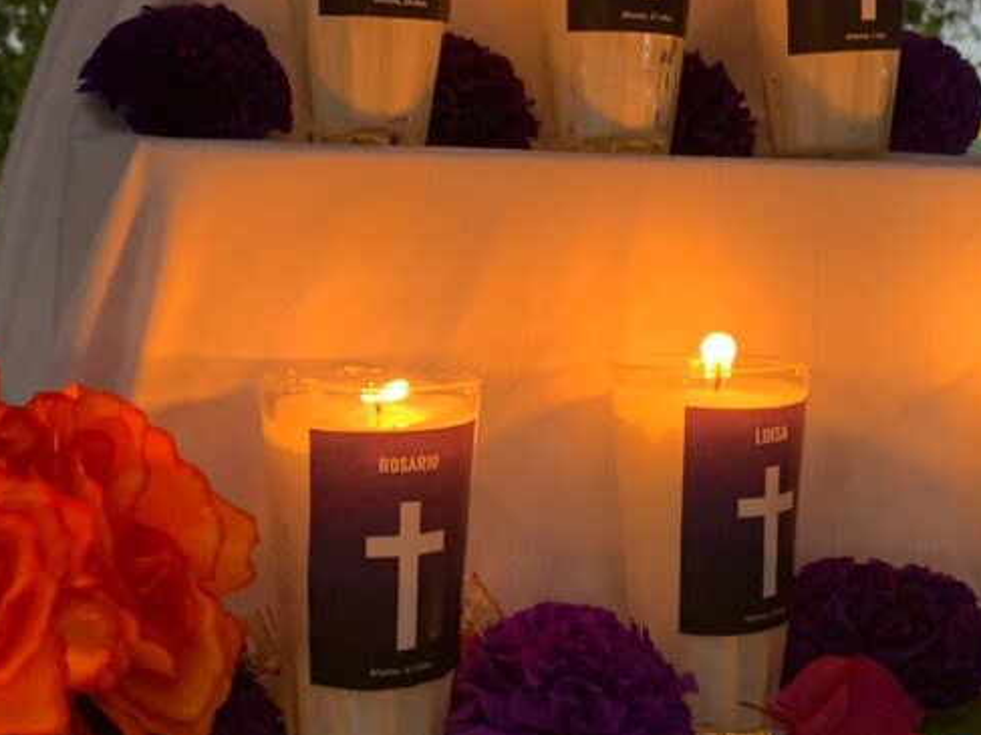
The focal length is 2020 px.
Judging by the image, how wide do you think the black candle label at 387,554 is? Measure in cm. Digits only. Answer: 5.0
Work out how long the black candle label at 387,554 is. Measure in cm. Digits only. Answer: 8.2
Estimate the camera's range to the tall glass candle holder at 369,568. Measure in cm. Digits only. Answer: 64.2
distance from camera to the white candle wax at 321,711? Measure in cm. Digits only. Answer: 65.6
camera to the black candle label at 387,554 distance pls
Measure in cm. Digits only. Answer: 64.2
